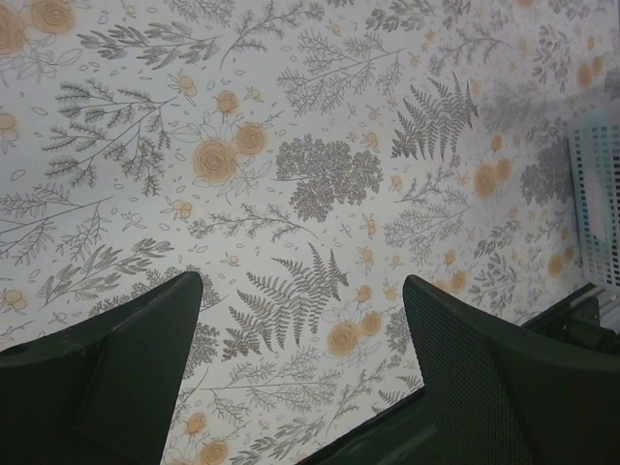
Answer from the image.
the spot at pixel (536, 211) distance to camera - 57.0 cm
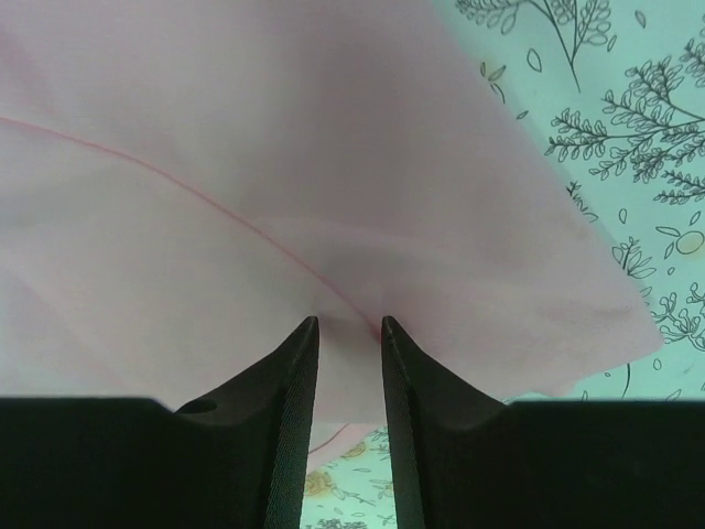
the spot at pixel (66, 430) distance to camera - 3.2 cm
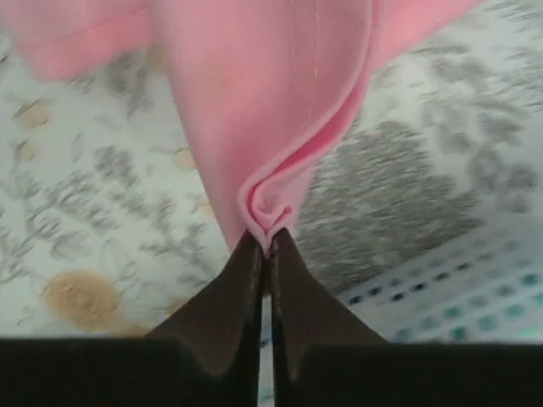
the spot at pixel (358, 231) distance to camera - 28.0 cm
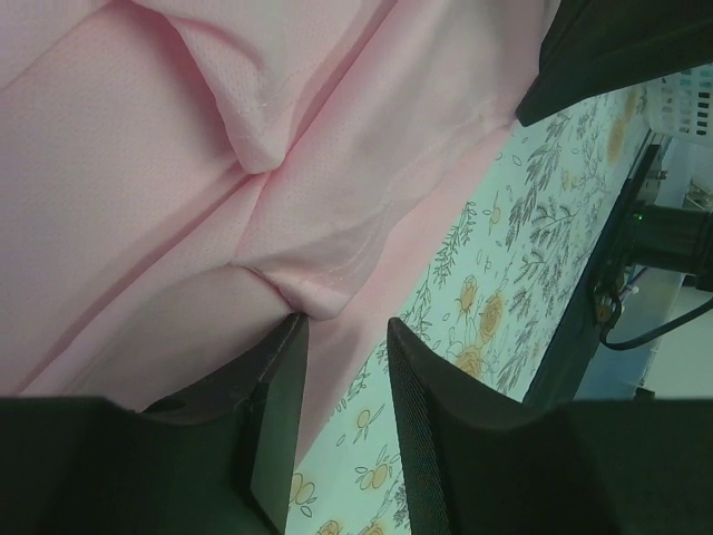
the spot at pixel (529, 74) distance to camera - 18.8 cm
